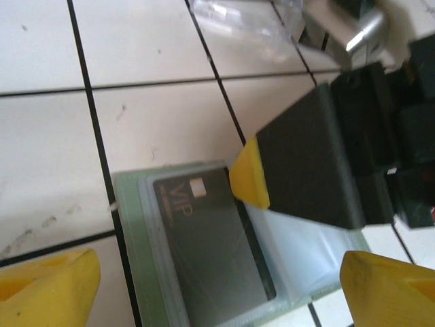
Query: lateral offset of the grey-green card holder at (131, 231) from the gripper fingers?
Options: 5.1 centimetres left | 5.1 centimetres right
Result: 5.1 centimetres left
Query: how far ahead along the gripper direction is the grey-green card holder at (131, 231)
Options: 3.4 centimetres | 5.1 centimetres | 7.8 centimetres
Result: 5.1 centimetres
